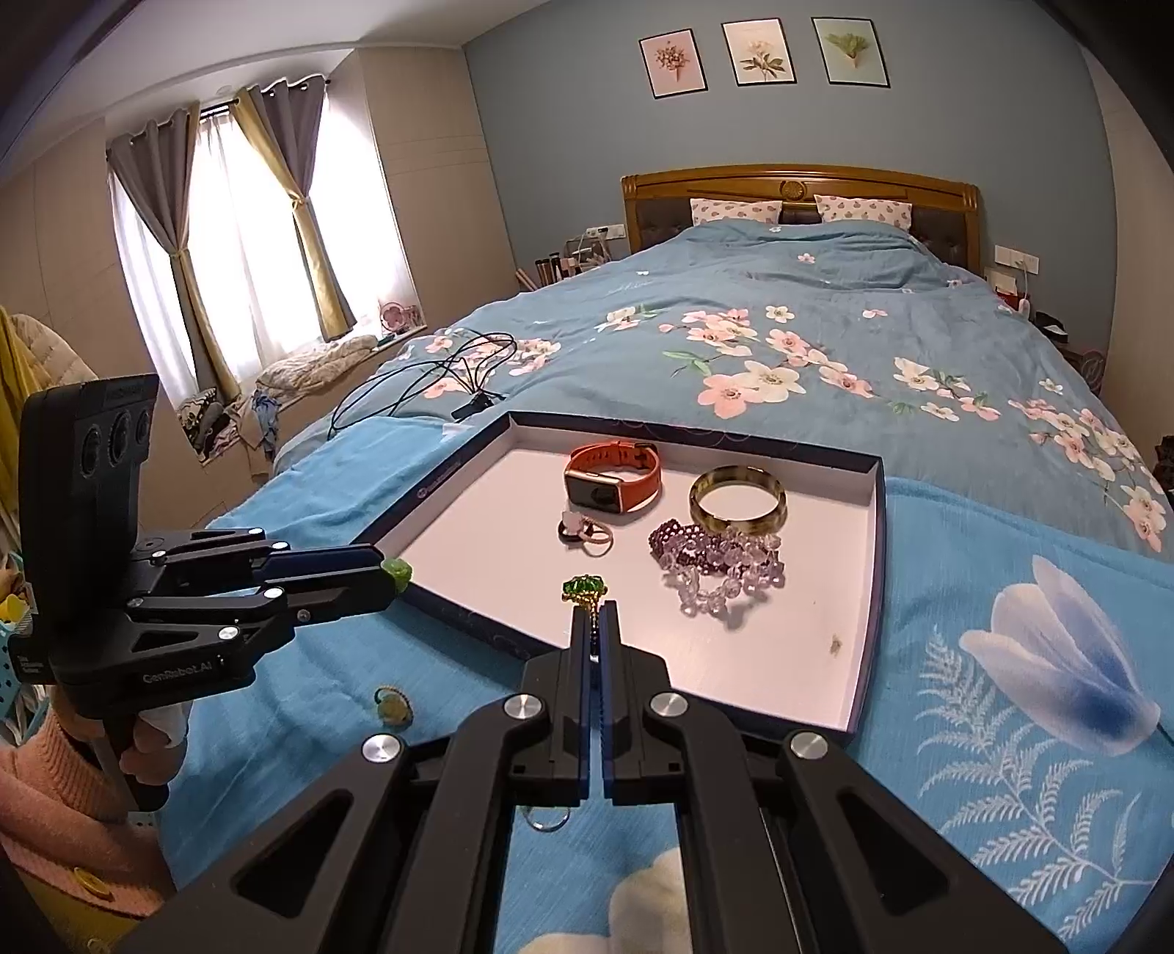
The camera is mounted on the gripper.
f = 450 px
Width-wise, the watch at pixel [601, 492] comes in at 2.5 inches.
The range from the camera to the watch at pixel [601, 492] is 11.3 inches.
